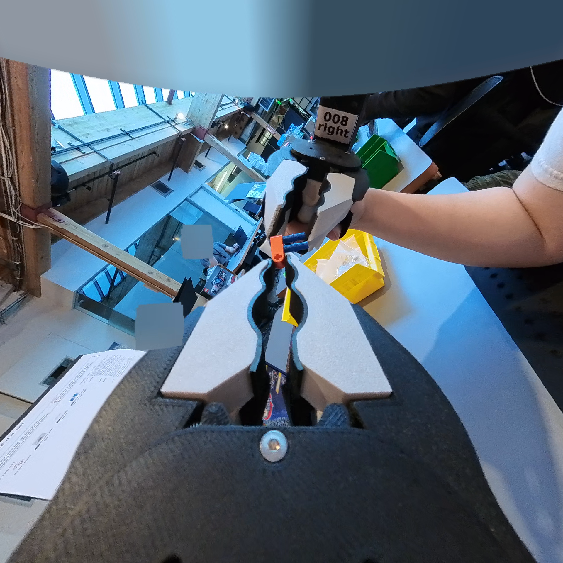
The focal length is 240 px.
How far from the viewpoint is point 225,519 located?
0.134ft

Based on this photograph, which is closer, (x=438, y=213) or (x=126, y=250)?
(x=438, y=213)

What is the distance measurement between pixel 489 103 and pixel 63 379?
1438 mm

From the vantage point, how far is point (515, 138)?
0.780 metres

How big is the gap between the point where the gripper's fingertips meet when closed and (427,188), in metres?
0.763

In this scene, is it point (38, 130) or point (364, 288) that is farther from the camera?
point (38, 130)

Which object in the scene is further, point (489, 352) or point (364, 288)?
point (364, 288)

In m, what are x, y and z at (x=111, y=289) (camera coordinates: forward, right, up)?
(4.198, -3.015, -0.138)

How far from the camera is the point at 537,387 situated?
263 millimetres

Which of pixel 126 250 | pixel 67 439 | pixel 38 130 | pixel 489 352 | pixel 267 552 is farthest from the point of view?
pixel 126 250

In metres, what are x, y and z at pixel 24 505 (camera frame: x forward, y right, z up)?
(2.752, -2.998, -2.616)

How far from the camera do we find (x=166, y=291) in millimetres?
3257

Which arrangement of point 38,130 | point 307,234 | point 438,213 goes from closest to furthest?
point 307,234 < point 438,213 < point 38,130

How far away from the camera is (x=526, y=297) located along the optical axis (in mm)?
302

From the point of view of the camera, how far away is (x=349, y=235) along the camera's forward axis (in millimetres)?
692

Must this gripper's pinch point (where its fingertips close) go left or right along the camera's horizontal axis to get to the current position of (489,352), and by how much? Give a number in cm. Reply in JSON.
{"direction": "right", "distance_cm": 28.1}

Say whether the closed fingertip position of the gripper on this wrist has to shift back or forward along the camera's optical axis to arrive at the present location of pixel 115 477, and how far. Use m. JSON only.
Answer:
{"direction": "back", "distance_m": 0.107}

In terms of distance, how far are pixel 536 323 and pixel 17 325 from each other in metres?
5.394

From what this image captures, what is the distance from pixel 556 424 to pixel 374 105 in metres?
1.042

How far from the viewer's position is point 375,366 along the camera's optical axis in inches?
2.80

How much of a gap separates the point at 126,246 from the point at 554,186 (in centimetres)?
548.3

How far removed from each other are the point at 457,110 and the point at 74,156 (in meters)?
4.684

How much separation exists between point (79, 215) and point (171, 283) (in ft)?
9.078

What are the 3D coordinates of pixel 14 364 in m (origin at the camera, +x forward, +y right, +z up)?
(3.297, -3.727, -1.156)

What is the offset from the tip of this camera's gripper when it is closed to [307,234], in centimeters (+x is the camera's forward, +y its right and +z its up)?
(0.5, 1.8, 1.7)

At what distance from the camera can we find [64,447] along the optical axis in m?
0.426

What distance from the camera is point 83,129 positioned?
3.851m
